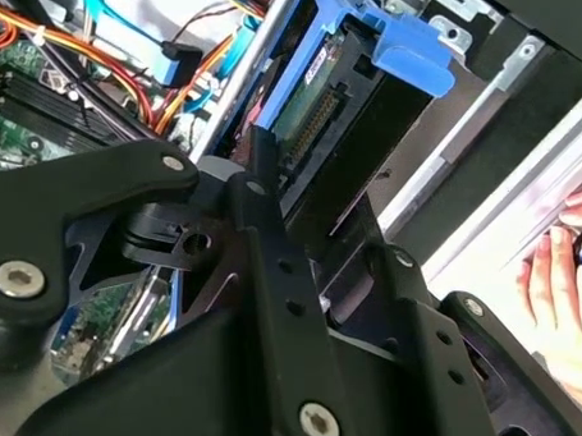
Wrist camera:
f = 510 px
Which lies at the greater depth: point (128, 194) or the disk near (361, 65)?
The disk near (361, 65)

what is distance of point (381, 105) to the camera
Approximately 13cm

In the actual world, point (225, 304) is how far from point (487, 284)?
Approximately 40cm

Distance from point (124, 411) to the disk near (361, 65)?
Approximately 10cm

What distance separates point (487, 284) from the camera?
Approximately 44cm

